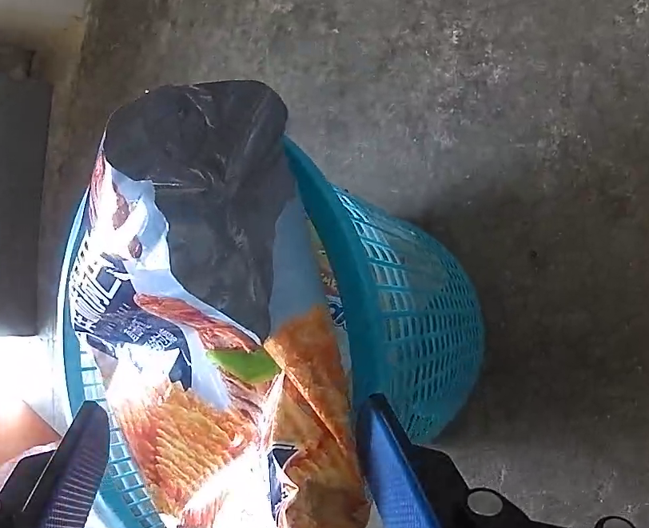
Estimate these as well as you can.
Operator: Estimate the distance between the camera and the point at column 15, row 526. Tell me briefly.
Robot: 0.061 meters.
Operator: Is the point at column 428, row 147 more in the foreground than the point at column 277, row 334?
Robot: no
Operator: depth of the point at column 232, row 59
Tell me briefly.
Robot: About 0.513 meters from the camera.
